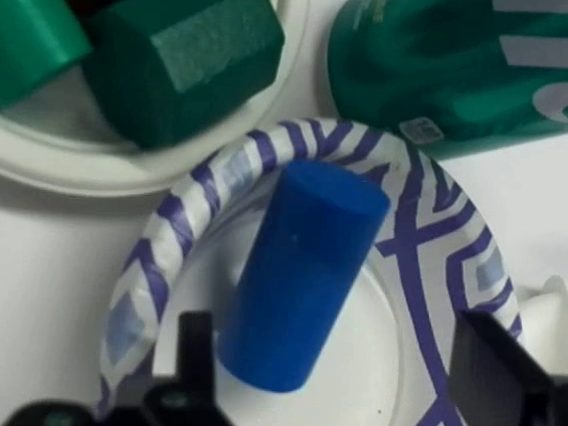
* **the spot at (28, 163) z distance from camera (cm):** 18.2
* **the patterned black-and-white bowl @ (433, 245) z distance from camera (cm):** 24.8
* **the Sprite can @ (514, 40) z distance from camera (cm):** 20.2
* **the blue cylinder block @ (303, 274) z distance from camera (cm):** 19.3
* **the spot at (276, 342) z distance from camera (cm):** 20.0
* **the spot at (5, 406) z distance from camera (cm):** 18.4
